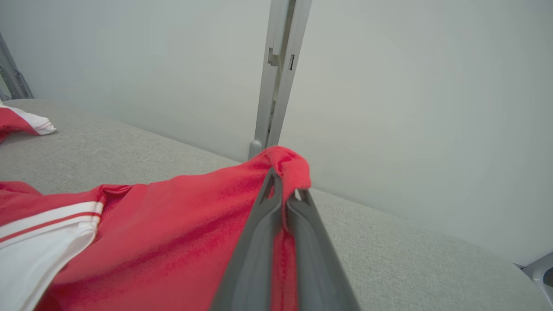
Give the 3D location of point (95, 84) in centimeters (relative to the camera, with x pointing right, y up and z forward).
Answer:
(-60.2, 23.5, 68.8)

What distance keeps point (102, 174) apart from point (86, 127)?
15.4 cm

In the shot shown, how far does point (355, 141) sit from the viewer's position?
1.885 feet

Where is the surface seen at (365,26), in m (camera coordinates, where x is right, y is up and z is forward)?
(0.184, 0.263, 0.428)

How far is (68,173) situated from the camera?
281 mm

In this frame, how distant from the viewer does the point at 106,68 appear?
0.641m

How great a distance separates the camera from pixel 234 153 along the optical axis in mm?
705

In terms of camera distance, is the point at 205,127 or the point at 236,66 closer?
the point at 236,66

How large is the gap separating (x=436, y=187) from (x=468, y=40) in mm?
377

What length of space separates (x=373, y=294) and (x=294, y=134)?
17.18 inches

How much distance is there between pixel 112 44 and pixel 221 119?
0.372 meters

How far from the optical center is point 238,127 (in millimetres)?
644

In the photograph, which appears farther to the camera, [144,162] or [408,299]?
[144,162]

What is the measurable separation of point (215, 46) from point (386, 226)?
535mm

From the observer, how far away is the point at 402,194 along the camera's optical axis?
628 mm

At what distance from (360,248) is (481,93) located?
1.449ft

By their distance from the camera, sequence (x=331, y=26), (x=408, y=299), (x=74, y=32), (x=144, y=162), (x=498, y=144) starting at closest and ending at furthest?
(x=408, y=299), (x=144, y=162), (x=331, y=26), (x=498, y=144), (x=74, y=32)

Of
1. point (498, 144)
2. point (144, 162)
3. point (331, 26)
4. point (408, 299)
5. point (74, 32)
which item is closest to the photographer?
point (408, 299)

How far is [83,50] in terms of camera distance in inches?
24.53

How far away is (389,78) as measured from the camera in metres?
0.469

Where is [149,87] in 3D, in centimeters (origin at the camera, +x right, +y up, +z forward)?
(-38.6, 20.7, 64.2)

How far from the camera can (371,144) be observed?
56.7cm

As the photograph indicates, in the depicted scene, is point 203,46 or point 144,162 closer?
point 144,162
